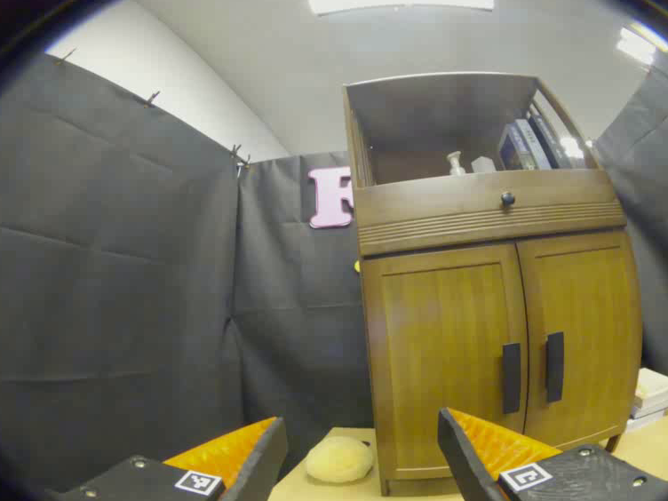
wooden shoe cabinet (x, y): x=491, y=306
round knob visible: Yes
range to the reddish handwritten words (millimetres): Reddish handwritten words not visible
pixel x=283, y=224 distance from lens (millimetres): 1173
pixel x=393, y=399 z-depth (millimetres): 413
